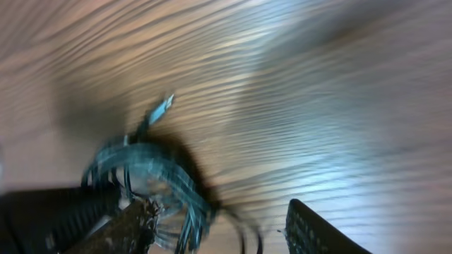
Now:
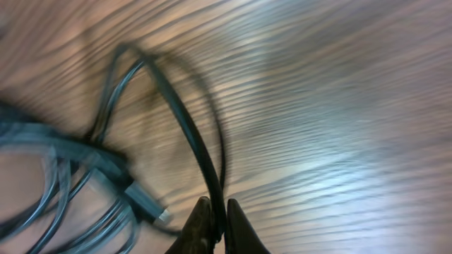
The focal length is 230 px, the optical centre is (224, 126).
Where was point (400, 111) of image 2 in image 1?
[366, 119]
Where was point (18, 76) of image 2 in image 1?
[7, 62]
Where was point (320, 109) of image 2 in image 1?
[294, 113]
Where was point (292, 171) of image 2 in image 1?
[267, 169]
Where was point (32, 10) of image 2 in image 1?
out of view
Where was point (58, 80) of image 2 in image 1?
[47, 68]
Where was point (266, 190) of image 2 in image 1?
[243, 184]
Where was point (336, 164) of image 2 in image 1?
[307, 164]
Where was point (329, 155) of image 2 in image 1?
[301, 156]
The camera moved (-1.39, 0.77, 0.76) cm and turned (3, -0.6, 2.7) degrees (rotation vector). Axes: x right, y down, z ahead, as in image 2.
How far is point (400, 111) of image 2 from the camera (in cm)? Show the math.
In image 1: (366, 119)
Lens distortion: small
Without the rotation = (366, 119) rotated by (-3, 0.6, -2.7) degrees = (369, 124)
Parallax in x = 369 − 400 = -31 px
Pixels from centre = 369 − 224 = 145 px
Depth = (focal length × move right − pixels from centre × move ahead) / parallax = (230 × (-1.39) − 145 × 0.76) / (-31) = (-319.7 − 110.2) / (-31) = -429.9 / (-31) = 13.9 cm
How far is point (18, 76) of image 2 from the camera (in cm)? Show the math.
In image 1: (7, 62)
Lens distortion: small
Without the rotation = (7, 62) rotated by (-3, 0.6, -2.7) degrees = (12, 85)
Parallax in y = 85 − 76 = 9 px, too small to triangulate
Estimated depth ≈ 22.4 cm
